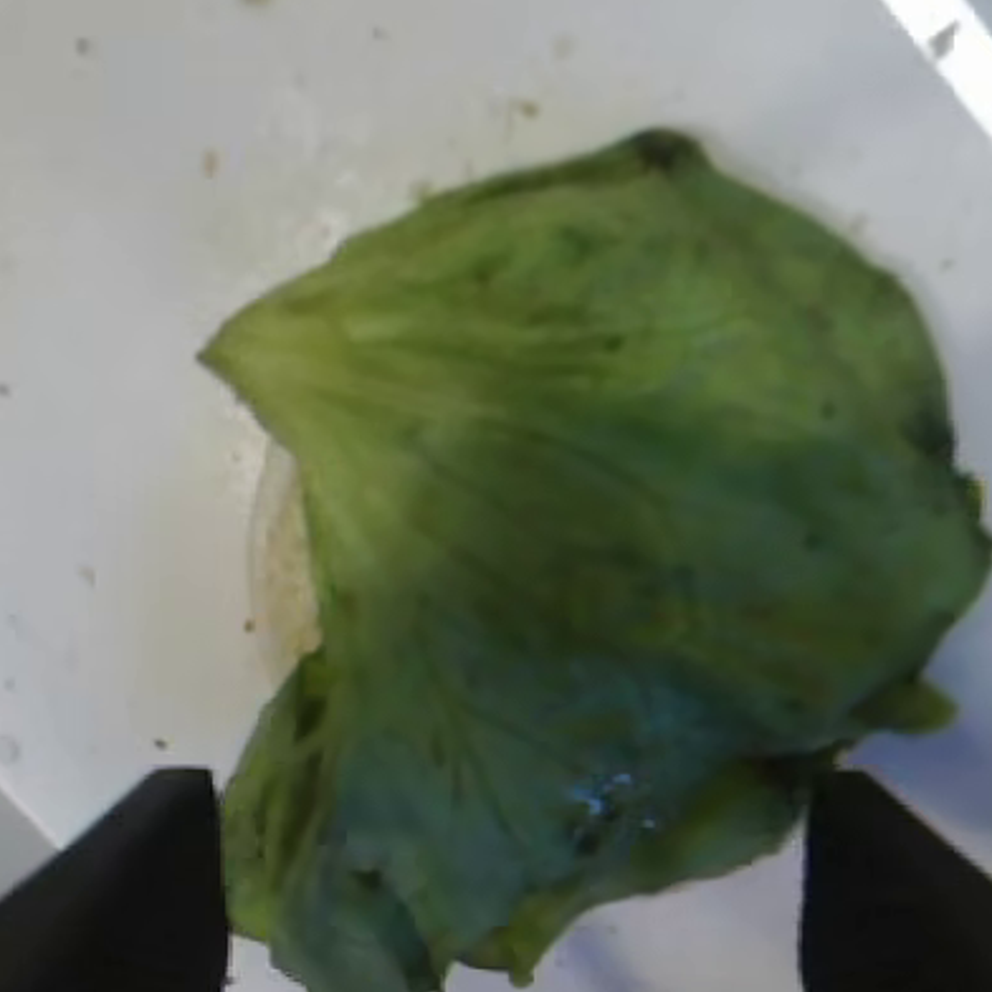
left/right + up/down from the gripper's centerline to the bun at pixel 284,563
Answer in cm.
left 3.3 cm; up 0.4 cm
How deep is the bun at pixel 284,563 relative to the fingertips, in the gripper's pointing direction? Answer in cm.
6.5 cm
